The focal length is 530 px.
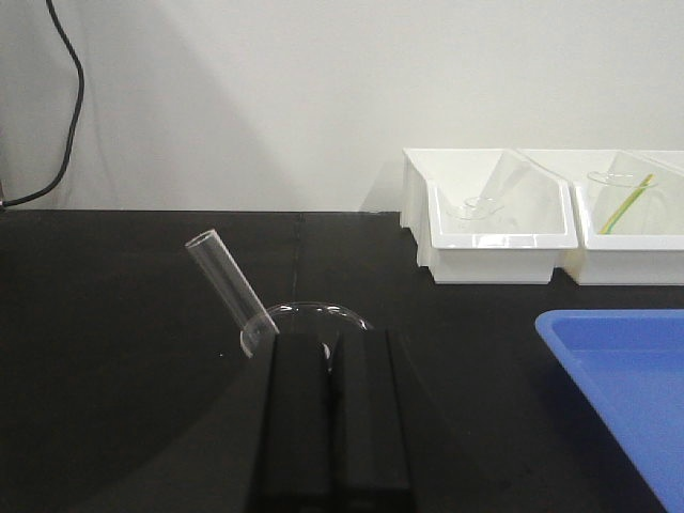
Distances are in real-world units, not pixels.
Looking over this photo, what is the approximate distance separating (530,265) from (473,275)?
6.2cm

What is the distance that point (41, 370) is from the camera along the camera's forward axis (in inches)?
17.40

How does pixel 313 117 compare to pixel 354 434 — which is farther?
pixel 313 117

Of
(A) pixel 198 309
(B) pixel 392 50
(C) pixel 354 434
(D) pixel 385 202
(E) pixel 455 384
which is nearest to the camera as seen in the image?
(C) pixel 354 434

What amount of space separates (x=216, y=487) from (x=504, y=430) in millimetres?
362

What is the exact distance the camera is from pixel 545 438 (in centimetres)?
37.3

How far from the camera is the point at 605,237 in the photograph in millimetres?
557

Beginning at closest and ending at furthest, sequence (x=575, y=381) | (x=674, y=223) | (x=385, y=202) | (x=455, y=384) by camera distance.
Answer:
(x=575, y=381) → (x=455, y=384) → (x=674, y=223) → (x=385, y=202)

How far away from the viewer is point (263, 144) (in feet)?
2.627

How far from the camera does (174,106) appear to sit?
0.778m

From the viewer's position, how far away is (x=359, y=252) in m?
0.678

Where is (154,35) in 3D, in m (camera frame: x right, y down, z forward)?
(-0.242, -0.281, 0.743)

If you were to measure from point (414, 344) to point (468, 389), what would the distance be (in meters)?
0.071

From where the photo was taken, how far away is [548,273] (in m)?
0.588

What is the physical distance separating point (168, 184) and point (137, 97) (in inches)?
5.26

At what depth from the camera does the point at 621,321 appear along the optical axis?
1.528 feet

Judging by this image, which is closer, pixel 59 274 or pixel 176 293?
pixel 176 293

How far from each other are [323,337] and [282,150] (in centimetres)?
46.6

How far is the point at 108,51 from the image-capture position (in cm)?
75.0

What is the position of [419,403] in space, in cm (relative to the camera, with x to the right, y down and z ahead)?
(1.5, 2.8, 9.0)

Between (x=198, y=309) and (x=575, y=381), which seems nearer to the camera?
(x=575, y=381)

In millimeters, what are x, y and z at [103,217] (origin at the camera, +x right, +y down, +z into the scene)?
(-336, -29, 794)
